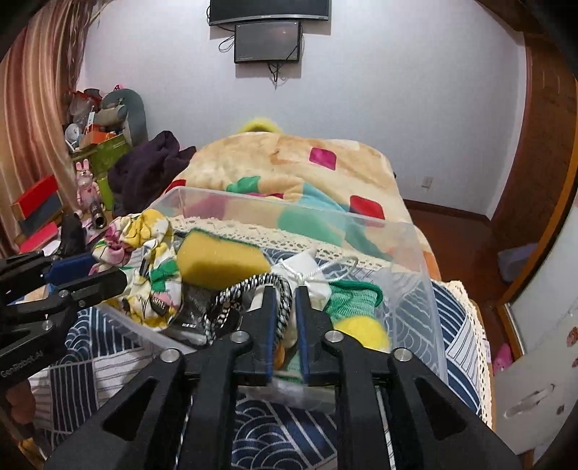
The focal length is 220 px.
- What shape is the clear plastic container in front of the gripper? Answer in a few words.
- Rectangular, open-topped box
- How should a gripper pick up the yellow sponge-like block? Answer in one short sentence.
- Grip it gently by its opposite sides and lift it straight up, so it doesn't drag the cloths around it.
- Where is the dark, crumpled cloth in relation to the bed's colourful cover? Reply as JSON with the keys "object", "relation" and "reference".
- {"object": "dark crumpled cloth", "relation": "next to", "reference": "colourful bed cover"}
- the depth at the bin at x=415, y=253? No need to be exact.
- The camera sees the bin at x=415, y=253 at a depth of 16 cm.
